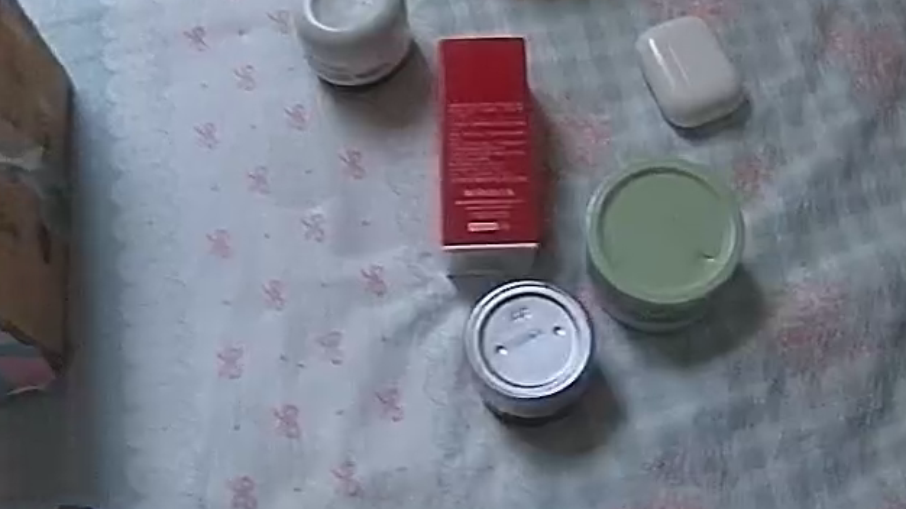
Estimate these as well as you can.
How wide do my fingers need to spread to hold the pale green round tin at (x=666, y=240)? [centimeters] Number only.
6.6

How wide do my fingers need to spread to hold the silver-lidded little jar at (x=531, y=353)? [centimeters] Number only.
5.1

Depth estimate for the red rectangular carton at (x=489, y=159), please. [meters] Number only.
0.382

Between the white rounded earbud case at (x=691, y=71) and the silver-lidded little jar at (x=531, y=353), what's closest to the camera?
silver-lidded little jar

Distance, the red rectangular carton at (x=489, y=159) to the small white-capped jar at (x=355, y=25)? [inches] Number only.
3.6

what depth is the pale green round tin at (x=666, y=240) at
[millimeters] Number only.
366

